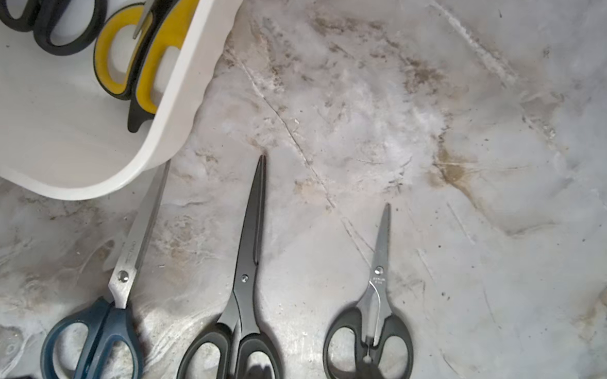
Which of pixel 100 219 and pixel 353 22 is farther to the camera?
pixel 100 219

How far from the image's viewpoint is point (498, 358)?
228 mm

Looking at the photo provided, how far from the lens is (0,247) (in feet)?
0.823

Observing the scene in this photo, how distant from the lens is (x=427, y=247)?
22.5cm

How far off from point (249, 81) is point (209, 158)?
54mm

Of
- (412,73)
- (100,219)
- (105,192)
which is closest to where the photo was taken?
(105,192)

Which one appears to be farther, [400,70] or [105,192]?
[400,70]

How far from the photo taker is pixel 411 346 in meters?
0.228

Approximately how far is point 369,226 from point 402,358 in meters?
0.086

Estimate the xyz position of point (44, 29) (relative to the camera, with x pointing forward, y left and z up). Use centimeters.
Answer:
(22.5, 16.5, 9.6)

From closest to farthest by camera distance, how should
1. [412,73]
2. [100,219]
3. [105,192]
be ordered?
[105,192], [412,73], [100,219]

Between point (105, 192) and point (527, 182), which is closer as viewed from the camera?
point (105, 192)

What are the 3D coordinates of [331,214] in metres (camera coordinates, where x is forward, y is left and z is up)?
(0.228, -0.018, -0.015)

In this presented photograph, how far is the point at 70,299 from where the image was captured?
0.250 m

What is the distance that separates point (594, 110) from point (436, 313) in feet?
0.505

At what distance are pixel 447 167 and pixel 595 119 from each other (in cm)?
9.4

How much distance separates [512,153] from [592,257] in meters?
0.082

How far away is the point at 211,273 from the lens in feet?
0.785

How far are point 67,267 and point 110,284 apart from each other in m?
0.034

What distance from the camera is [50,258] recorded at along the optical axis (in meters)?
0.248

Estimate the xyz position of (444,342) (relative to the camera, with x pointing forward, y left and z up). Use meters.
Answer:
(0.230, -0.095, -0.095)

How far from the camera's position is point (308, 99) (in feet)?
0.729

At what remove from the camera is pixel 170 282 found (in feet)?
0.796
